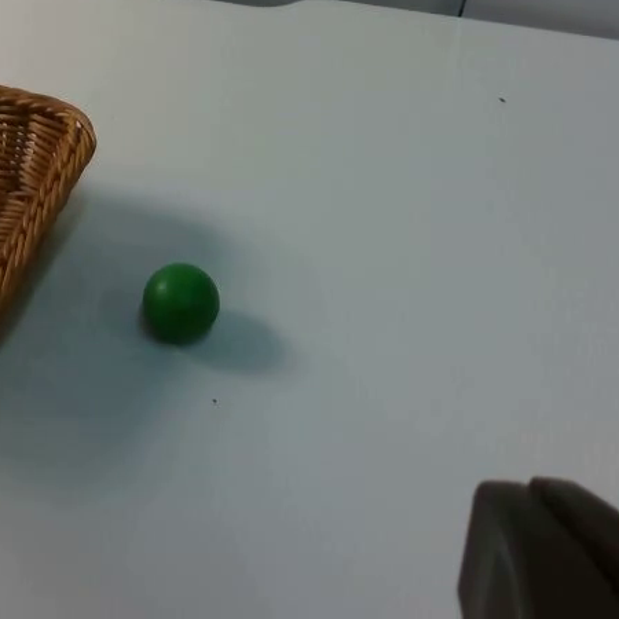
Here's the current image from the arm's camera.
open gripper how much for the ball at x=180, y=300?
4.5 cm

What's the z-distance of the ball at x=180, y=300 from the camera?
47.2 cm

